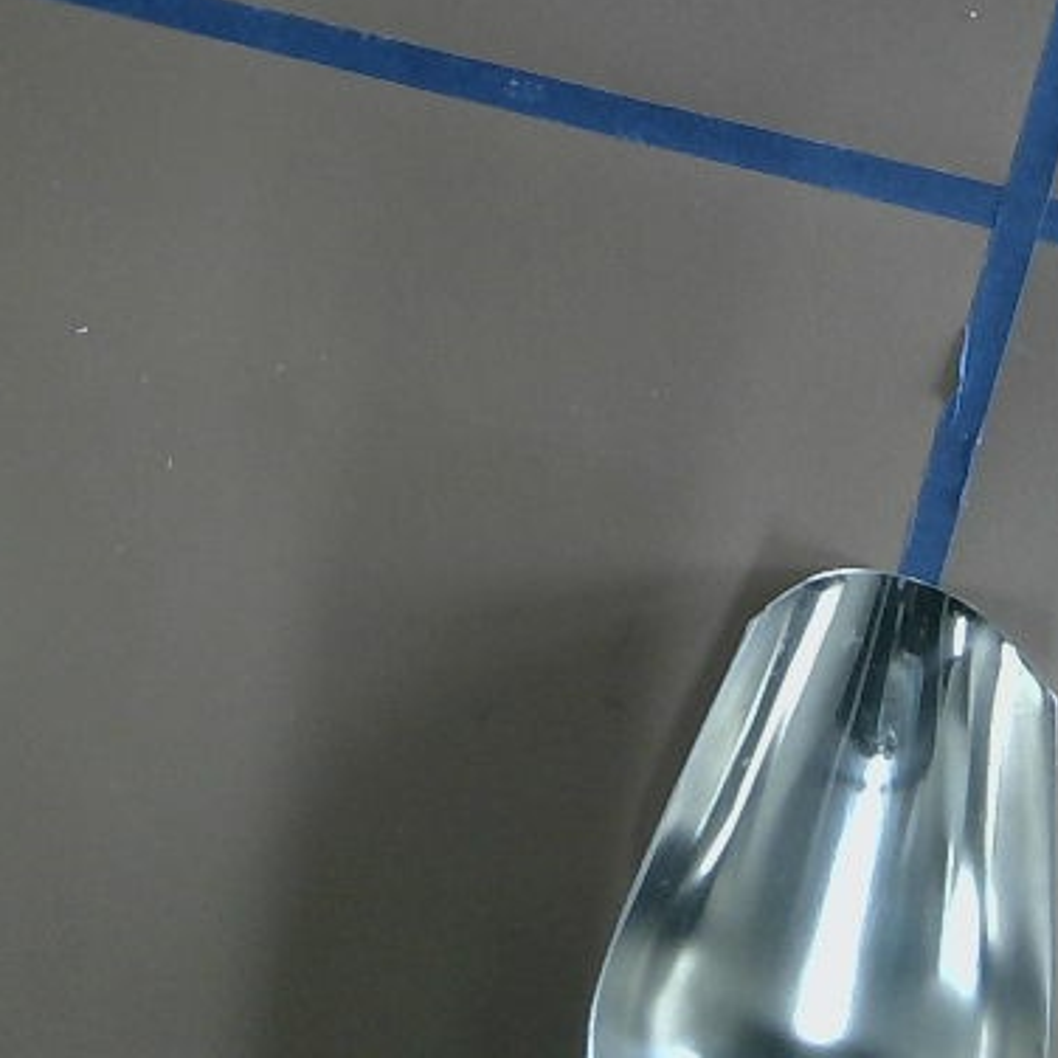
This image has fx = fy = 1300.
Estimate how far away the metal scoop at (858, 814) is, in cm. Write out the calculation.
True size ~ 8.8 cm
Endpoints: (665, 814), (1050, 814)
Size in the image = 1050 - 665 = 385 px
Distance from the camera = focal length * true size / size in the image = 1300 * 8.8 / 385 = 29.7 cm
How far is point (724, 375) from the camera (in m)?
0.312
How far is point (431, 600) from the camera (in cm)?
32.3
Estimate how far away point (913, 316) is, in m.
0.307
